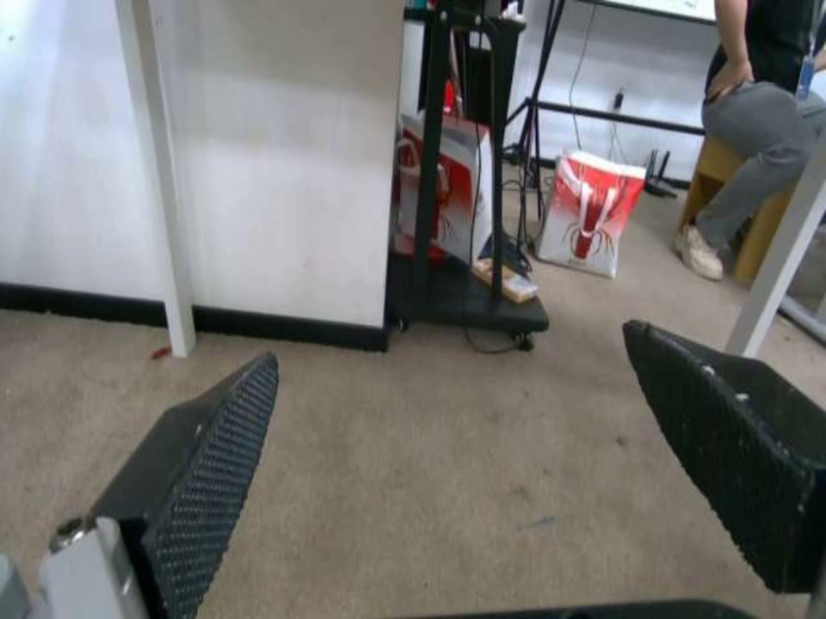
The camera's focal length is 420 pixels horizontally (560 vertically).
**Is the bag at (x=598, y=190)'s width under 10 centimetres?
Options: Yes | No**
No

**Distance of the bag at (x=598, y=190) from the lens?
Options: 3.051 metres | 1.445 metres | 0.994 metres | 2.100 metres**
1.445 metres

